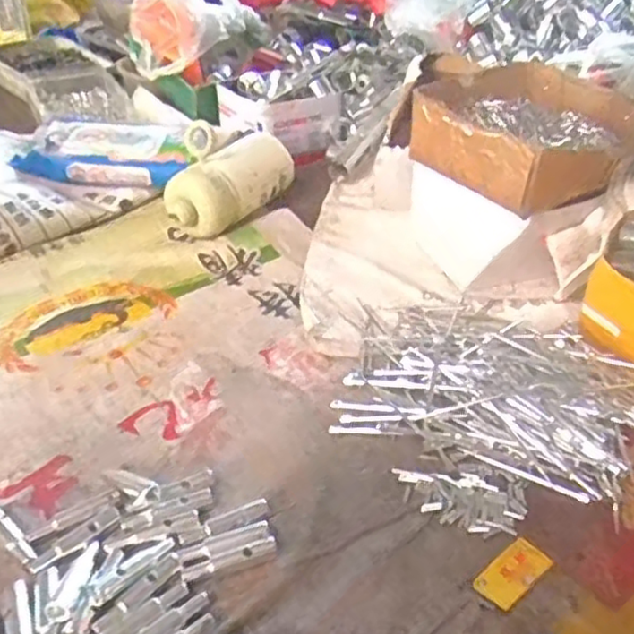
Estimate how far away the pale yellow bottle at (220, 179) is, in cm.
68.7
